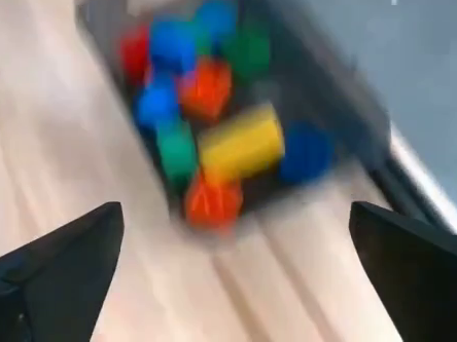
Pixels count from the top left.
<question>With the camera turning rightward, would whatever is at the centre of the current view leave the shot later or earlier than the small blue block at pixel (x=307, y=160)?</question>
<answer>earlier</answer>
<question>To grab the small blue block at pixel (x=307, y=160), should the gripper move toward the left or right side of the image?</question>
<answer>right</answer>
